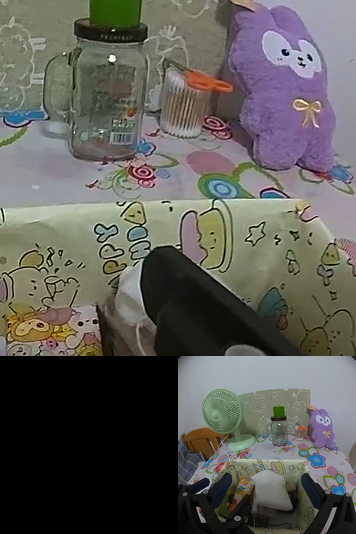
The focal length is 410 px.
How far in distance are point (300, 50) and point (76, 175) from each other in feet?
1.051

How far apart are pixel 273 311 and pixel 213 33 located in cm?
40.5

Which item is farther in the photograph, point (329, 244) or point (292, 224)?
point (292, 224)

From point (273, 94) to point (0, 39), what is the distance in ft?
1.097

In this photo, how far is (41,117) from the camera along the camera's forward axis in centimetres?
49.2

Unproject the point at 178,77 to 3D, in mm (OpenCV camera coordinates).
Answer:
(5, -119, 479)

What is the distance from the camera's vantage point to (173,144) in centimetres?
48.3

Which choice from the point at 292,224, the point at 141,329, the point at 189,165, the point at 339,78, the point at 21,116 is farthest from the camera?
the point at 339,78

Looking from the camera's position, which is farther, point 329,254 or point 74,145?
point 74,145

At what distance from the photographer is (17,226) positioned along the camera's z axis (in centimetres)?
17.1

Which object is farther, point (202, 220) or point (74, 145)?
point (74, 145)

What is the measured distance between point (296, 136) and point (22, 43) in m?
0.347

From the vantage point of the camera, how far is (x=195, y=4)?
50.8 cm

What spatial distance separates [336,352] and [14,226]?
0.170m

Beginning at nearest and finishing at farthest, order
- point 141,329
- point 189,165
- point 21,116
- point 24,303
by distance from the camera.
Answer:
point 141,329 → point 24,303 → point 189,165 → point 21,116

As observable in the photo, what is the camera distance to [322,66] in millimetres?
503

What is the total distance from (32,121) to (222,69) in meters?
0.270

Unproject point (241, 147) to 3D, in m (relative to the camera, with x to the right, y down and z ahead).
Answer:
(0.080, -0.038, 0.509)

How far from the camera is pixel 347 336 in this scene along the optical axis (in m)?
0.179

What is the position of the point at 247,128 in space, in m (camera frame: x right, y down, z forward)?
(0.087, -0.060, 0.495)

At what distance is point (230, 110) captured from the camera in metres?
0.562

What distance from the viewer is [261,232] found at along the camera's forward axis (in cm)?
22.2

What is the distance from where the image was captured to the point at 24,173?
14.97 inches
